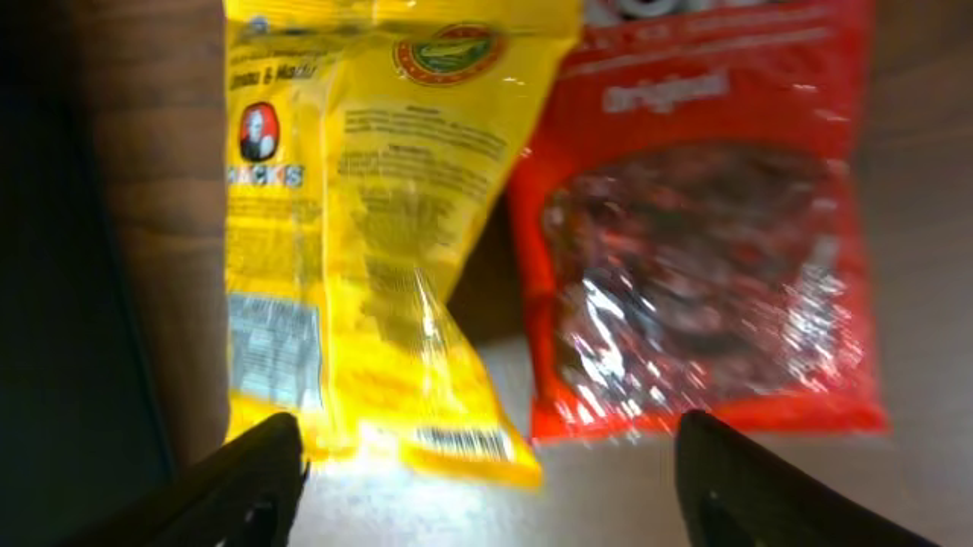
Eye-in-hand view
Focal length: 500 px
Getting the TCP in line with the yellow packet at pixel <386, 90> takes 2 centimeters to the left and 6 centimeters up.
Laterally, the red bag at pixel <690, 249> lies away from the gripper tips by 6 centimeters to the right.
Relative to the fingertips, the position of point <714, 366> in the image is higher.
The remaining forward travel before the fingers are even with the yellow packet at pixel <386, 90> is 5 centimeters.
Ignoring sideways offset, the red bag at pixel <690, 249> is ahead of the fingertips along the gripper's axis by 6 centimeters.
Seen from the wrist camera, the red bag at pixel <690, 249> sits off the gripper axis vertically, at 2 centimeters up.
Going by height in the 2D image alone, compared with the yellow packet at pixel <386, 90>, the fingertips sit lower.
